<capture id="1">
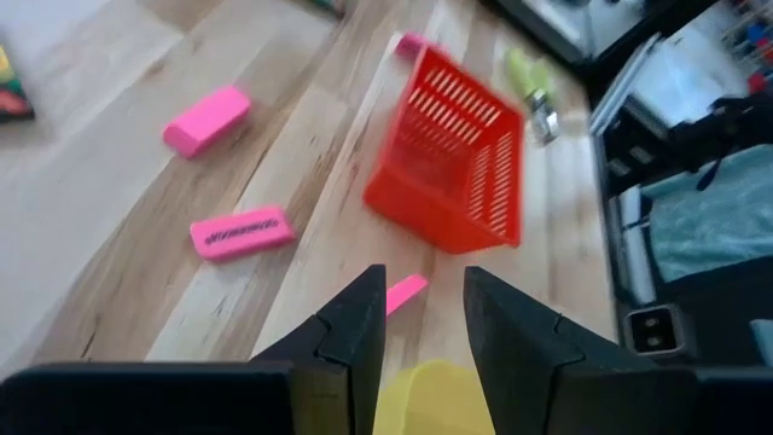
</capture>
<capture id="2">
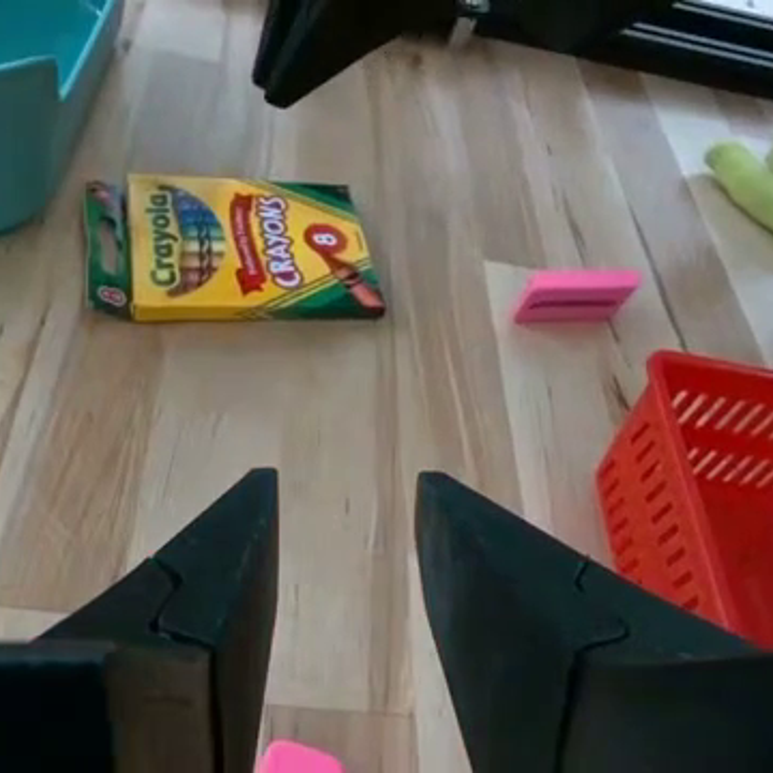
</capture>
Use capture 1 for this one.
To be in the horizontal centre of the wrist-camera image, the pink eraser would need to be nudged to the right.
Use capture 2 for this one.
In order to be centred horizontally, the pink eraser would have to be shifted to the left.
